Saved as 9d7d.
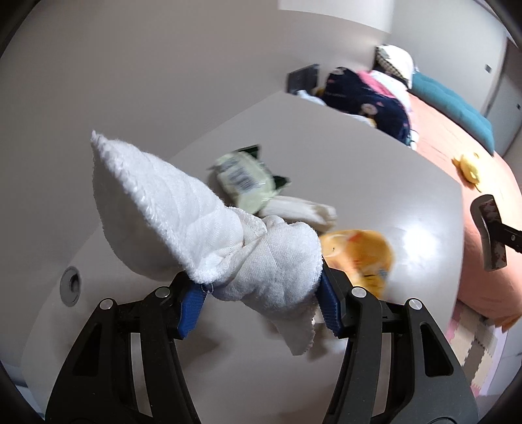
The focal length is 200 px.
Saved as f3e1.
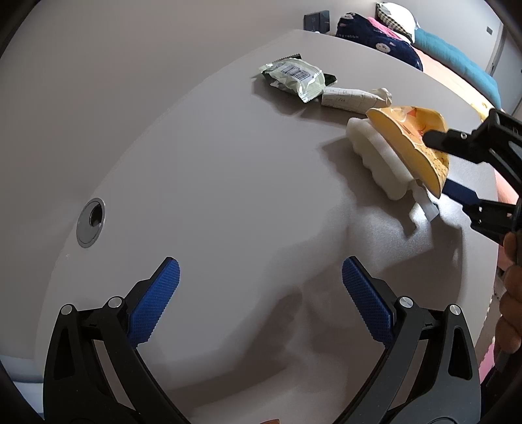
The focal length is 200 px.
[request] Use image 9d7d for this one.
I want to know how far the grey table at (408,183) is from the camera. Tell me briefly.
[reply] 279 millimetres from the camera.
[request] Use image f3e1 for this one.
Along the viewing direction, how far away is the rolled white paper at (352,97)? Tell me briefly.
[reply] Roughly 180 millimetres from the viewpoint.
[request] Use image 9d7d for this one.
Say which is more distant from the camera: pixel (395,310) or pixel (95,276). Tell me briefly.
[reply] Pixel (95,276), by depth.
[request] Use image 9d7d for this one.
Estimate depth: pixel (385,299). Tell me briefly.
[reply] Estimated at 184 millimetres.
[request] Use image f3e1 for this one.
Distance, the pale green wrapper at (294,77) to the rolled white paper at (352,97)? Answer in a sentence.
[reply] My estimate is 72 millimetres.
